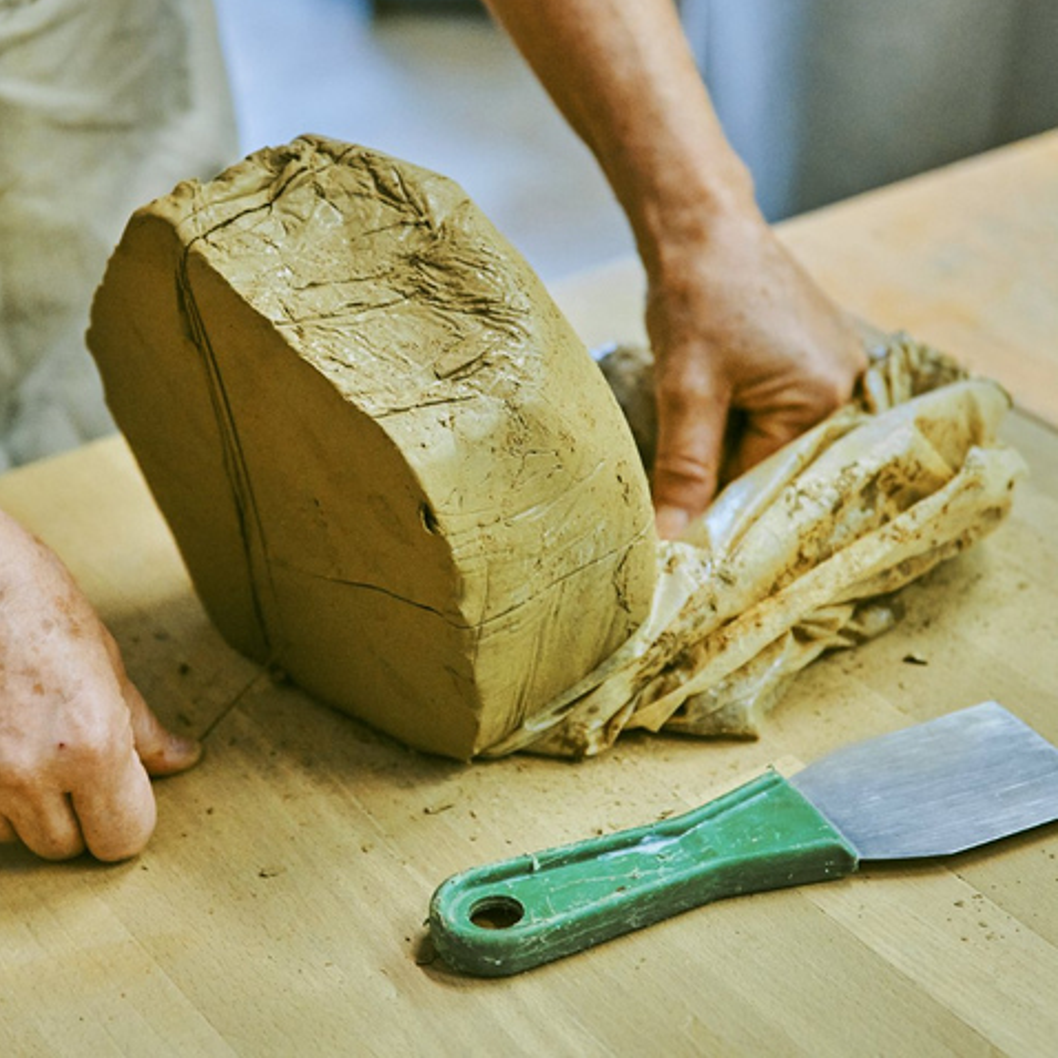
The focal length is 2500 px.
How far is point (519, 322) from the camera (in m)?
0.761
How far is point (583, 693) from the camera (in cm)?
80.0
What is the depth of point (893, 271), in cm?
105.7
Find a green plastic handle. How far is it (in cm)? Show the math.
Pixel: (631, 877)
Edge pixels: (432, 939), (826, 824)
Apparent size = sqrt((826 - 432)^2 + (939 - 824)^2) = 410 px
Actual size ≈ 12.0 cm
Distance from the camera = focal length * actual size / apparent size = 2500 * 12.0 / 410 = 73.2 cm
